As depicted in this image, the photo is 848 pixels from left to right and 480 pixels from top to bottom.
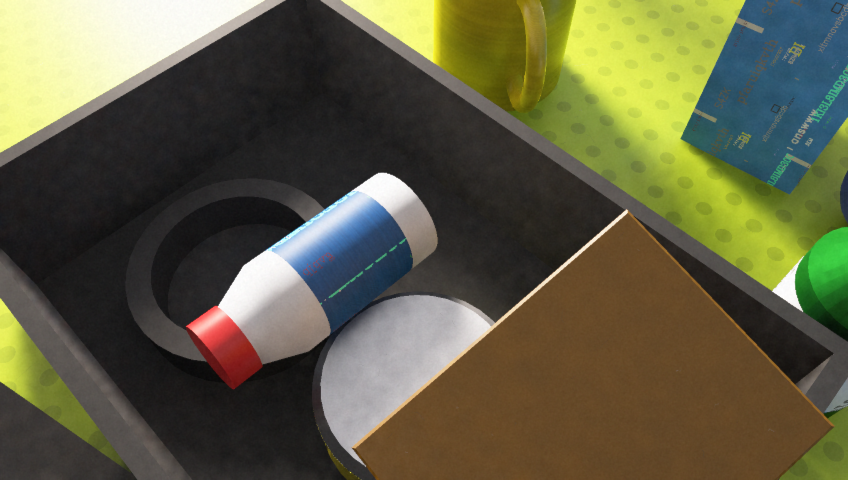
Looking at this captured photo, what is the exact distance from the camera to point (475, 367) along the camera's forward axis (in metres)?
0.168

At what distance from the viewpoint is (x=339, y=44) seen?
351mm

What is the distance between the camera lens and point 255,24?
0.333m

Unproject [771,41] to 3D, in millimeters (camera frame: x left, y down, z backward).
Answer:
(-161, -92, -311)

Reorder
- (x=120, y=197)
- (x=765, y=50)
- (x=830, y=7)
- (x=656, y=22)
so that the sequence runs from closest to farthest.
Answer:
(x=830, y=7)
(x=765, y=50)
(x=120, y=197)
(x=656, y=22)

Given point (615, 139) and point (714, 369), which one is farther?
point (615, 139)

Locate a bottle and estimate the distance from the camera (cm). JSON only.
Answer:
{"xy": [316, 279], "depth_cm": 25.7}

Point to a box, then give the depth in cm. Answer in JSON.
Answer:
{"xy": [603, 385], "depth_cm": 16.5}

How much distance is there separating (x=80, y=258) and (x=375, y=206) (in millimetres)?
168

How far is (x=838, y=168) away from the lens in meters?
0.374

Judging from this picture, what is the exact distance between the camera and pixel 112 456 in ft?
0.944

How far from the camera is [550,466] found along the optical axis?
0.532 feet

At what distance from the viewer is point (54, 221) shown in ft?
1.036

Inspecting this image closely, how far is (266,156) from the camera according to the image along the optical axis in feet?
1.231

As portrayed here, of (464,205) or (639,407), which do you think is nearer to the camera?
(639,407)

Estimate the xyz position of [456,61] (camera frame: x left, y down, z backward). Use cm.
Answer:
(-1.8, -10.1, -37.9)

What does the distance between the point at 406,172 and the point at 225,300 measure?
0.143 meters

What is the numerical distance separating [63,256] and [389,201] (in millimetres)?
175

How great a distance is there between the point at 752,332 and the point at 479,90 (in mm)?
201
